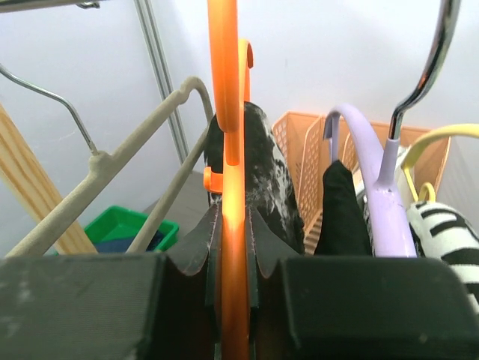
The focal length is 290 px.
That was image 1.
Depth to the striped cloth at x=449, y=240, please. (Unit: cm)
17.8

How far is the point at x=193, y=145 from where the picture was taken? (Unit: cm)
96.6

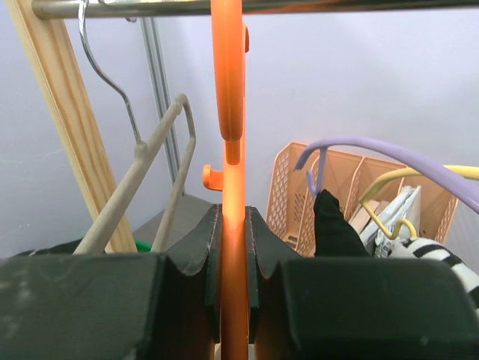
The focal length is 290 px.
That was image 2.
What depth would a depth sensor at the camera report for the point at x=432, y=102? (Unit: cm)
48.8

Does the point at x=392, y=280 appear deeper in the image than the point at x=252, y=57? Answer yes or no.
no

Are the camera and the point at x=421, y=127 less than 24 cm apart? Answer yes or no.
no

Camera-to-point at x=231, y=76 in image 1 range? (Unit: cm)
9.2

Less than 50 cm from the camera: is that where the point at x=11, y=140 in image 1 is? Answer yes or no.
yes

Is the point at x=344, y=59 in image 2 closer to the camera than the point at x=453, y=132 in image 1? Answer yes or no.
no

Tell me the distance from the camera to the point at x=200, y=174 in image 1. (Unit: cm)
104.4

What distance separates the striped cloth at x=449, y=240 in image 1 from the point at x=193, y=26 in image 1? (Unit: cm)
69.8

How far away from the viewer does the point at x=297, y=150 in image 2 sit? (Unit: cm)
66.5

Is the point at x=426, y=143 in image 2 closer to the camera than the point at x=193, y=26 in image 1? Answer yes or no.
yes

